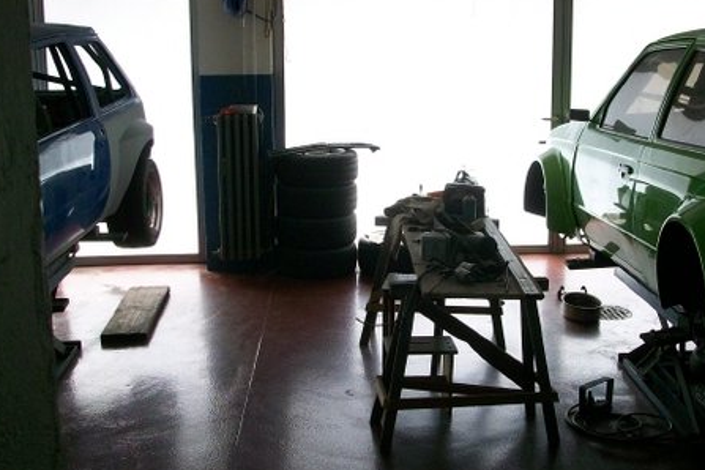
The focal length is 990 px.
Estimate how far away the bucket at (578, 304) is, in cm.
567.5
